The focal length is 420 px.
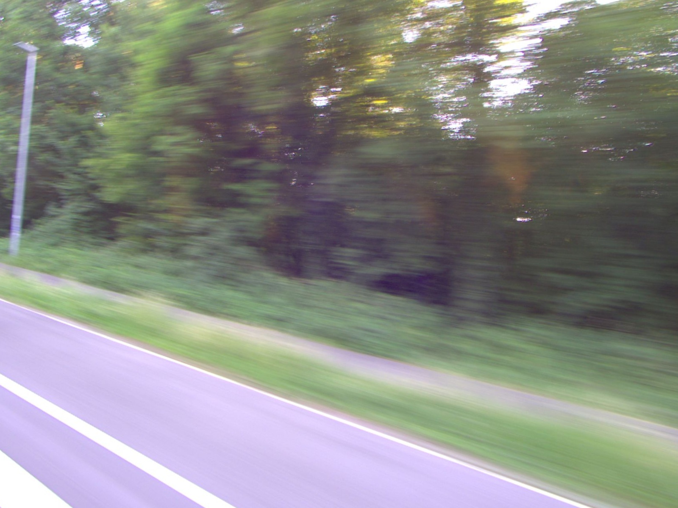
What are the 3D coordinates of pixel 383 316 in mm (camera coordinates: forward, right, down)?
(10009, 1058, 1431)

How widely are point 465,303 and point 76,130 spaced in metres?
18.2

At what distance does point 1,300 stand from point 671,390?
1290 cm

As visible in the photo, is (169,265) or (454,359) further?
(169,265)

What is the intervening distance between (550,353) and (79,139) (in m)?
19.8

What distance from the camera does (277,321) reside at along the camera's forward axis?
10.3 metres

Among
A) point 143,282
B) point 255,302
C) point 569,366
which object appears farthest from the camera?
point 143,282

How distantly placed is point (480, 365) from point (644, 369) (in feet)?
8.96

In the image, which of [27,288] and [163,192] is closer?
[27,288]

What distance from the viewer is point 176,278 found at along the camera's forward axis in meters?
12.7

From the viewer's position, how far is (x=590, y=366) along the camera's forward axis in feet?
26.1

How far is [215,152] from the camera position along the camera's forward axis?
43.6 ft

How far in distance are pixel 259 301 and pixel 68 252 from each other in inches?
410

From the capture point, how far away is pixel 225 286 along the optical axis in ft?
39.9

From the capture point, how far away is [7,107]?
20.5 metres

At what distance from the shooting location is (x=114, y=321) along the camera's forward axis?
23.7ft

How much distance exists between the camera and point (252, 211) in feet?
45.7

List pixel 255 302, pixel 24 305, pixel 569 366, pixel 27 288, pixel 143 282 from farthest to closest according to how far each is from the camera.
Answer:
pixel 143 282 → pixel 255 302 → pixel 27 288 → pixel 24 305 → pixel 569 366

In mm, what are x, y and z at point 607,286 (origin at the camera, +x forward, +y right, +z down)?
(9079, 5728, 669)

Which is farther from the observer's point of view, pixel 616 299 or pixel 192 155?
pixel 192 155

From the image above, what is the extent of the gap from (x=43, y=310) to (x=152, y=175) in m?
7.75

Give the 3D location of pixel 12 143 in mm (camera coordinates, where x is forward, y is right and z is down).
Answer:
(17473, -13841, -4482)

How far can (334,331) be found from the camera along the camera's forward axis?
9.21m
